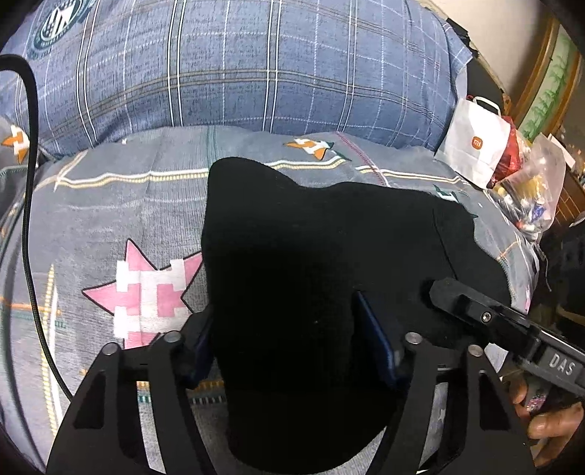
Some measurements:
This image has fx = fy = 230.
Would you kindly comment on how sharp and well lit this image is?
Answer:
The scene is lit well enough to see clearly, though the dark item in the middle shows little detail.
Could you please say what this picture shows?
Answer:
It shows a black gripper with a dark, soft item over a patterned greyish-blue surface, with a blue checked padded piece behind.
Does the blue plaid pillow at (239, 61) fall at a range of less than 20 cm from the camera?
Answer:
no
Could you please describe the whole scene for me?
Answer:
A black gripper holds a dark, soft, fabric-like item above a greyish-blue patterned cover with star designs. Behind it is a long blue padded piece with a stitched check pattern, and some bags sit at the right. Part of a person's hand shows in the lower right corner.
What's the depth of pixel (425, 114) in this frame? Round it.
Answer:
Somewhere near 47 cm.
What's the distance to the grey bedspread at (109, 203) from the camera position? Round it.
Answer:
It's roughly 17 cm from the lens.
What's the camera-distance offset of pixel (176, 122) beyond pixel (396, 358)? Round it.
Answer:
Looks like 24 cm.
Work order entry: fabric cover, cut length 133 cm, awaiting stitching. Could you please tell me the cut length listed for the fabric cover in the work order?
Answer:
The listed cut length is 133 cm.
